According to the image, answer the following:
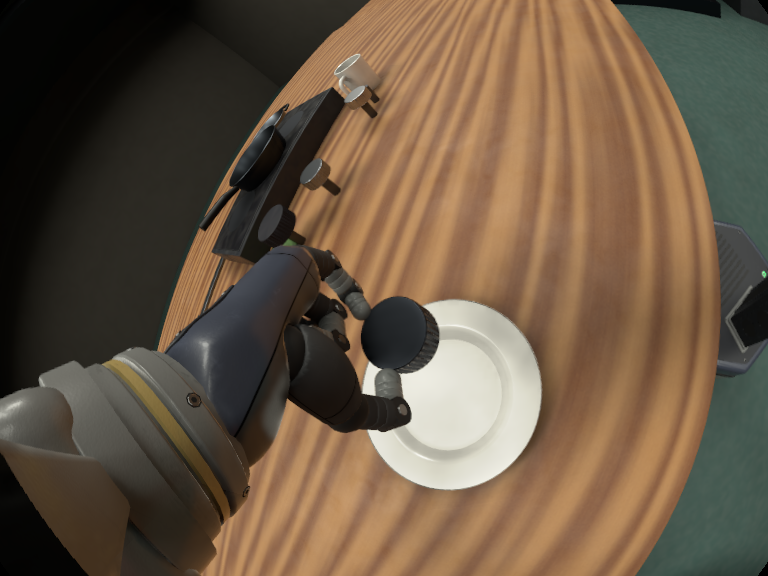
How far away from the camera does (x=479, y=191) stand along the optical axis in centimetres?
30.8

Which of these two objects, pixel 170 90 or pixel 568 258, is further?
pixel 170 90

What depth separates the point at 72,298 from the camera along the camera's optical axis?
3208 millimetres

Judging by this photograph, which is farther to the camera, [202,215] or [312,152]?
[202,215]

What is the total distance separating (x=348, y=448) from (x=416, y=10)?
1.340 metres

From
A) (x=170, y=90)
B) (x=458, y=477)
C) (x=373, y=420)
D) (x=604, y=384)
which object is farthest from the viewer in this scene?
(x=170, y=90)

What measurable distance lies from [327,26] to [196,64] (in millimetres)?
3298

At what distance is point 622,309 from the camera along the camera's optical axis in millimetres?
182

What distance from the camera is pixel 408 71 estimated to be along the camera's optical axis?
0.519 m

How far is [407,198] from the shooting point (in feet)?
1.221

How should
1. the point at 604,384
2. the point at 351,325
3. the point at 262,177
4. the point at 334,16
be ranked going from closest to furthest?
the point at 604,384, the point at 351,325, the point at 262,177, the point at 334,16

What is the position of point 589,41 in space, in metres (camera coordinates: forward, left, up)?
(0.263, -0.356, 0.427)

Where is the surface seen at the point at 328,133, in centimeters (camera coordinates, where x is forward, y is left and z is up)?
(60.7, 13.4, 37.2)

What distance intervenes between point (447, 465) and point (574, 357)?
14.3cm

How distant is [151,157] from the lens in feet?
13.586

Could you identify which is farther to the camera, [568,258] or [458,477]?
[568,258]

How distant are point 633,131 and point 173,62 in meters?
7.961

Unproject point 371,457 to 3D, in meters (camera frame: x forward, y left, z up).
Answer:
(0.272, 0.014, -0.184)

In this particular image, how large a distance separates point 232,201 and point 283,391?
101.2cm

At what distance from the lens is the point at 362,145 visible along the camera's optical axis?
0.492 meters

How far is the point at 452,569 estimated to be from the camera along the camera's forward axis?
173mm

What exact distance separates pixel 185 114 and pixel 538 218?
731.5 cm

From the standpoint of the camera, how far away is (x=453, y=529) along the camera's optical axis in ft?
0.636
